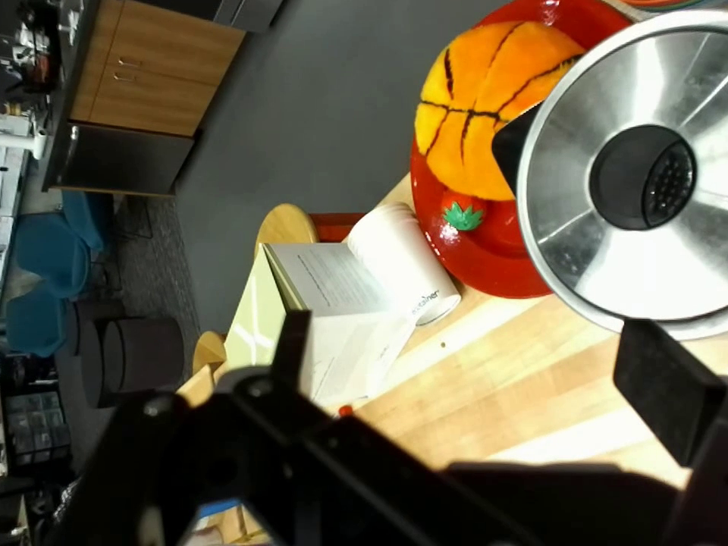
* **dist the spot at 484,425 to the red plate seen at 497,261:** 17 centimeters
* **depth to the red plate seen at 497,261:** 52 centimeters
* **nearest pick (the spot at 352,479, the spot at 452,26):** the spot at 352,479
